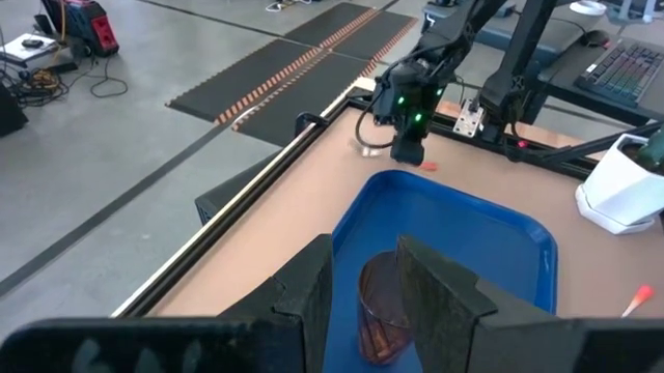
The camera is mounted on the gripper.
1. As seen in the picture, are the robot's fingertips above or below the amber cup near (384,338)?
In the picture, the robot's fingertips are above the amber cup near (384,338).
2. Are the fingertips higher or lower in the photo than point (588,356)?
In the photo, the fingertips appear higher than point (588,356).
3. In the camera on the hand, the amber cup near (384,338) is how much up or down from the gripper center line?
22.7 centimetres down in the tool frame.
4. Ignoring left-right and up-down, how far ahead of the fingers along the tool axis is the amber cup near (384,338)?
Around 19.7 centimetres to go.
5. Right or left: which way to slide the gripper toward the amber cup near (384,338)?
From what I can see, right.
